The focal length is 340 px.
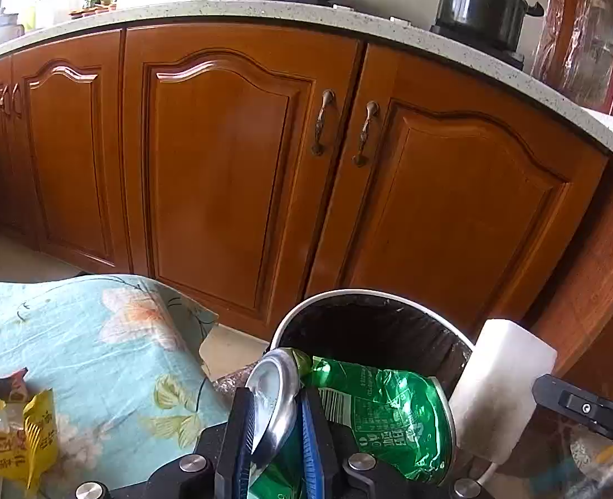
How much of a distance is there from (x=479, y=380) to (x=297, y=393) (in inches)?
5.09

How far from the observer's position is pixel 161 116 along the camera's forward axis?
58.6 centimetres

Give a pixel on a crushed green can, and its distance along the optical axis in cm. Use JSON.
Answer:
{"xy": [360, 419], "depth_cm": 12.3}

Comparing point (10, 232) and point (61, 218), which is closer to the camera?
point (61, 218)

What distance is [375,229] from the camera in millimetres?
604

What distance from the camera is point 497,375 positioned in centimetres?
17.4

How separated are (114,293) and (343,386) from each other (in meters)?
0.249

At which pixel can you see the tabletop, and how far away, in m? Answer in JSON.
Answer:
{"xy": [93, 330], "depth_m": 0.246}

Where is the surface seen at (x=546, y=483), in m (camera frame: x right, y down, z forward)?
(0.696, 0.590, 0.619)

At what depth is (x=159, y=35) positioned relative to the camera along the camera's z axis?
0.498 metres

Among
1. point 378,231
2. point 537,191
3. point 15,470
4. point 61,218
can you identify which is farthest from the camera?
point 61,218

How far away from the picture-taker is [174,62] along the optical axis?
522mm

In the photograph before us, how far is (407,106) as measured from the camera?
0.482 metres

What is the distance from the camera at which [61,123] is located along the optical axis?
2.101 ft

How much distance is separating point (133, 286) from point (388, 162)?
16.36 inches

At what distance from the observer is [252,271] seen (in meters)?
0.720

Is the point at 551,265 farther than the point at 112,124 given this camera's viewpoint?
No

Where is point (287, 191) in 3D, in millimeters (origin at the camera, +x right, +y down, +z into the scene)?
(-32, -103, 608)

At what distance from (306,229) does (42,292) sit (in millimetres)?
452
